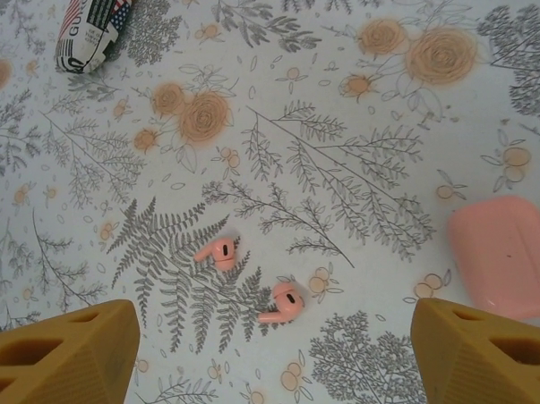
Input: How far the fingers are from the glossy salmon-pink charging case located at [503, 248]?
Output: Roughly 0.137 m
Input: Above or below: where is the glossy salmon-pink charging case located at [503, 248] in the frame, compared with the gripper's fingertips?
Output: Above
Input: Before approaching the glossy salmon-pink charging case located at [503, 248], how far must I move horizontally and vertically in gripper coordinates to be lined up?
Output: 0.113 m to the right and 0.030 m down
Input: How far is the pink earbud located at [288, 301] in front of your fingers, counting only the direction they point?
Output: Roughly 0.090 m
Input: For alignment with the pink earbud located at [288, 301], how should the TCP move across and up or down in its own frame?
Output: 0.009 m to the right and 0.082 m down
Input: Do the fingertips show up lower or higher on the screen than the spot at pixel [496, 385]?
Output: Higher
